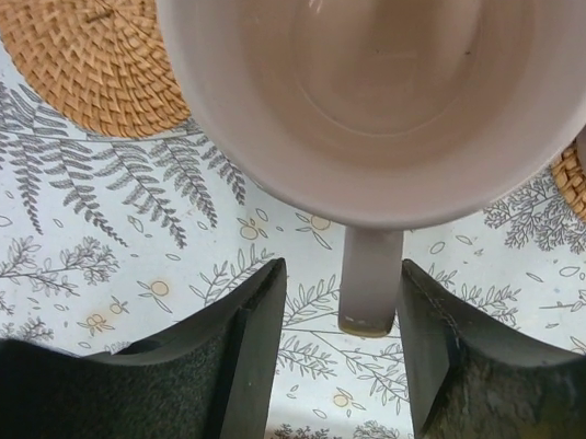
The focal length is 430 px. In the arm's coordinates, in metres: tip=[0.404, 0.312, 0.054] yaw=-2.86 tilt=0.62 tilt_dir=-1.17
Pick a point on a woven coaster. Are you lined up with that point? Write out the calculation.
Woven coaster: at (73, 11)
Going straight down, the gripper lands at: (340, 269)
Offset right in the image ≈ -0.110 m
Offset up in the image ≈ 0.092 m
Image right, in the arm's axes = (cos(yaw), sin(yaw)) = (cos(-2.86), sin(-2.86)) = (-0.961, -0.278)
Image up, in the arm's axes = (-sin(yaw), cos(yaw)) = (0.278, -0.961)
Move = offset right * image right + offset up * image up = -0.110 * (-0.961, -0.278) + 0.092 * (0.278, -0.961) = (0.131, -0.058) m
New position = tip + move = (0.404, 0.312) + (0.131, -0.058) = (0.535, 0.254) m
Length of the move = sqrt(0.131^2 + (-0.058)^2) = 0.143 m
Lined up (within 0.02 m)? 0.143 >= 0.02, so no
